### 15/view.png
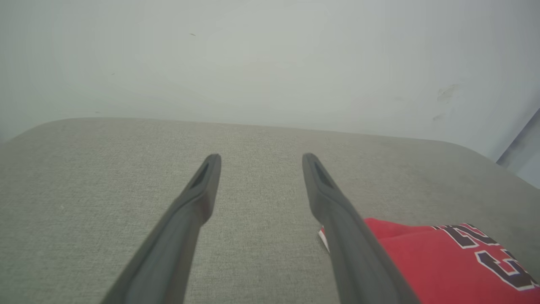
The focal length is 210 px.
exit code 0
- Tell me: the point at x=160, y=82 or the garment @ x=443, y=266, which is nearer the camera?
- The nearer one is the garment @ x=443, y=266.
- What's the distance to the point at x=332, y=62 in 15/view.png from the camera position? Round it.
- 60 cm, roughly.
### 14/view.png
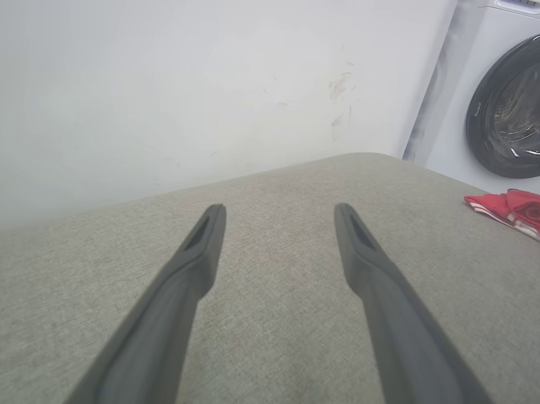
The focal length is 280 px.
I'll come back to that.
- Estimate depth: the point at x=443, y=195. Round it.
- I'd estimate 40 cm.
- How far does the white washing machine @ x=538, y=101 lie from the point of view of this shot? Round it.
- Maybe 79 cm.
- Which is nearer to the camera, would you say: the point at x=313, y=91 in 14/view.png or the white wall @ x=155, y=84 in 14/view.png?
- The white wall @ x=155, y=84 in 14/view.png, by the look of it.
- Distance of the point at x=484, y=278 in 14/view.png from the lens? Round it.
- Somewhere near 24 cm.
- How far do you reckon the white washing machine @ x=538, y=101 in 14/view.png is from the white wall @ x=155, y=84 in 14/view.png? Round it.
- Straight line: 112 cm.
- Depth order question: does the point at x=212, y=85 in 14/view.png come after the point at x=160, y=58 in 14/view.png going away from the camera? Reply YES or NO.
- YES
